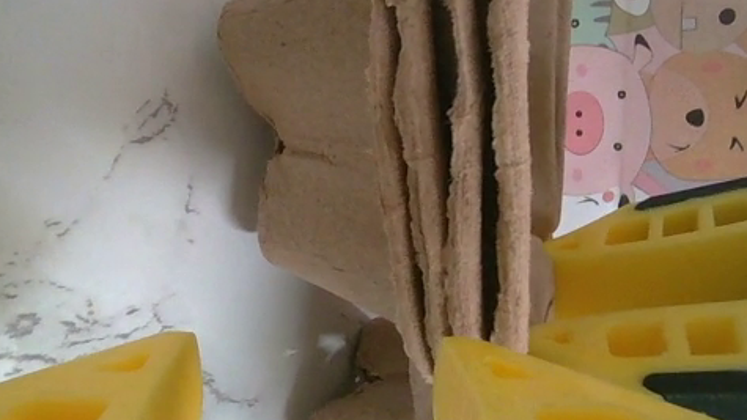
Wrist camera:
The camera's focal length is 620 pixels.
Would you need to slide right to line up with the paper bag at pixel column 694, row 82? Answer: Yes.
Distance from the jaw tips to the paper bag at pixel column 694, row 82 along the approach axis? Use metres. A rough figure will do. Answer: 0.17
